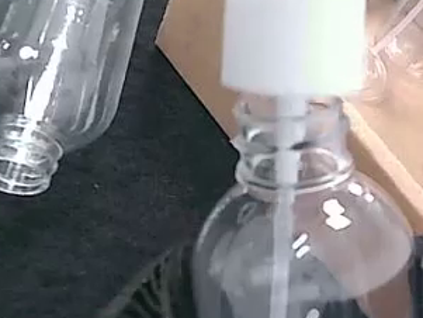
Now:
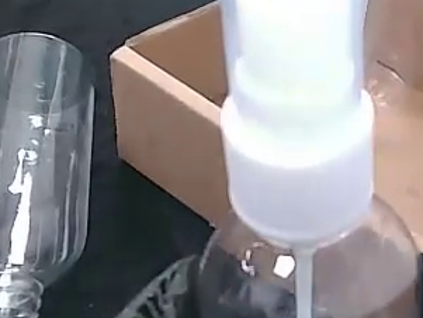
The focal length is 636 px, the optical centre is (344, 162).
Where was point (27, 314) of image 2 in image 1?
[40, 176]
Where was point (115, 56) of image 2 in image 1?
out of view
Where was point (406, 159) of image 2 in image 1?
out of view
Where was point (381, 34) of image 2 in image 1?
out of view
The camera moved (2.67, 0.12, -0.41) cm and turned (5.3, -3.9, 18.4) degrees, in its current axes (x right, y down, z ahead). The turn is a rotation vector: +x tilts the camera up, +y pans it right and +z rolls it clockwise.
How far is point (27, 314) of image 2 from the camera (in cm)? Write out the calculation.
Same point in image 1: (40, 176)
Lens distortion: small
Without the rotation = (40, 176) rotated by (-5.3, 3.9, -18.4) degrees = (116, 320)
Shift in x = 116 − 27 = 89 px
Pixels from centre = 116 − 344 = -228 px
Depth = (focal length × move right − pixels from centre × move ahead) / shift = (636 × 2.67 − (-228) × (-0.41)) / 89 = (1698.12 − 93.48) / 89 = 1604.64 / 89 = 18.0 cm
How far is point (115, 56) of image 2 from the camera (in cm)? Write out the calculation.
Same point in image 1: out of view, so can't triangulate
Estimated depth ≈ 22.1 cm
